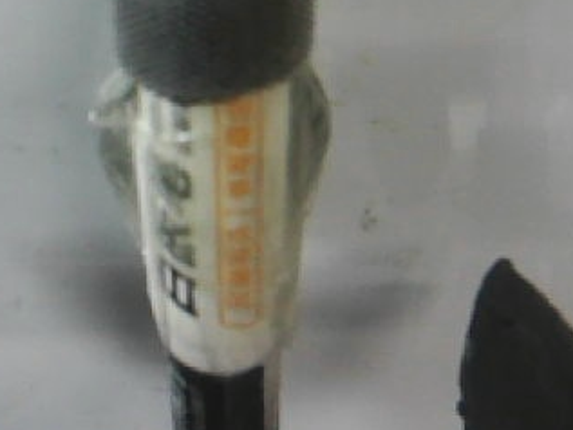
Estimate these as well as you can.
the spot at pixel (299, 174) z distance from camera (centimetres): 9.8
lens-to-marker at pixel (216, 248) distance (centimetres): 9.6
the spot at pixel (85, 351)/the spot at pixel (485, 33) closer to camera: spot at pixel (485, 33)
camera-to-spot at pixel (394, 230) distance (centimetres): 13.7
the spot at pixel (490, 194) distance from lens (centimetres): 13.4
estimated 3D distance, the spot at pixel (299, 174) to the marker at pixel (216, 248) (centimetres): 1.2
